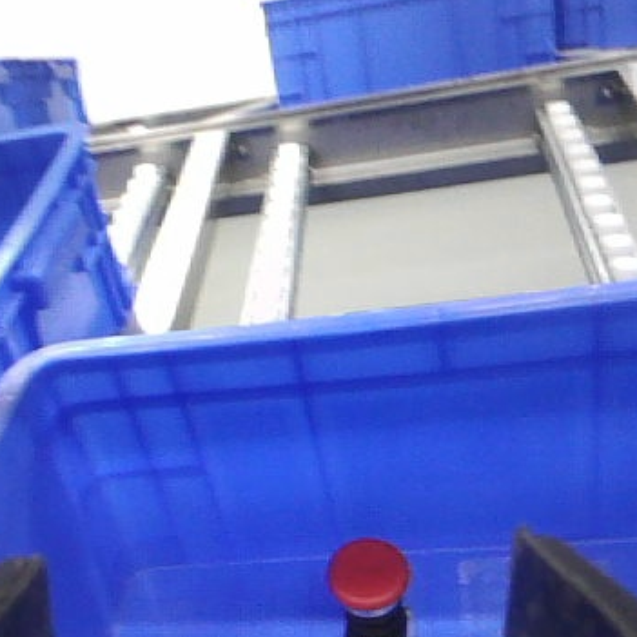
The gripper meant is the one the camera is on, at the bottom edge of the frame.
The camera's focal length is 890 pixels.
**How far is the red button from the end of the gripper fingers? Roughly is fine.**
Approximately 0.31 metres

